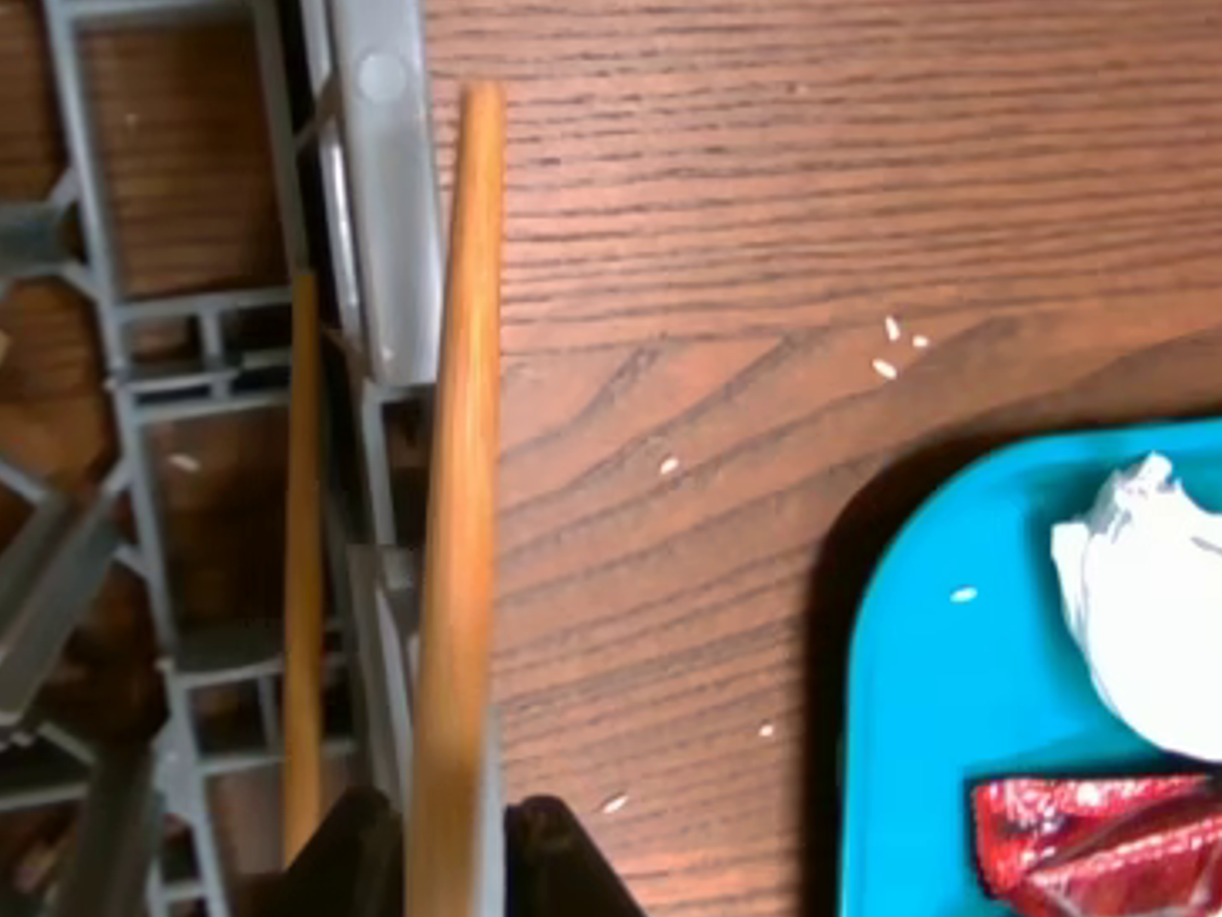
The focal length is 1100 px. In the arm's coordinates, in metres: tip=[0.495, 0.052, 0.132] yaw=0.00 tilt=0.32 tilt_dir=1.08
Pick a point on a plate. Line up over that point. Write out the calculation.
Plate: pixel (971, 696)
Going straight down, the gripper lands at: (376, 594)
Error right in the image: about 0.146 m
Error up in the image: about -0.051 m
Image right, in the arm's axes = (cos(yaw), sin(yaw)) = (cos(0.00), sin(0.00)) = (1.000, 0.000)
Image up, in the arm's axes = (-sin(yaw), cos(yaw)) = (0.000, 1.000)
Move = error right * image right + error up * image up = 0.146 * (1.000, 0.000) + (-0.051) * (0.000, 1.000) = (0.146, -0.051) m
Goal = tip + move = (0.495, 0.052) + (0.146, -0.051) = (0.641, 0.001) m
Length of the move = sqrt(0.146^2 + (-0.051)^2) = 0.155 m
Already lined up (within 0.02 m)? 0.155 >= 0.02, so no
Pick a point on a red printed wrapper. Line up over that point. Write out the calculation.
Red printed wrapper: pixel (1112, 854)
Going straight down, the gripper lands at: (376, 594)
Error right in the image: about 0.176 m
Error up in the image: about -0.085 m
Image right, in the arm's axes = (cos(yaw), sin(yaw)) = (cos(0.00), sin(0.00)) = (1.000, 0.000)
Image up, in the arm's axes = (-sin(yaw), cos(yaw)) = (0.000, 1.000)
Move = error right * image right + error up * image up = 0.176 * (1.000, 0.000) + (-0.085) * (0.000, 1.000) = (0.176, -0.085) m
Goal = tip + move = (0.495, 0.052) + (0.176, -0.085) = (0.671, -0.033) m
Length of the move = sqrt(0.176^2 + (-0.085)^2) = 0.195 m
Already lined up (within 0.02 m)? 0.195 >= 0.02, so no
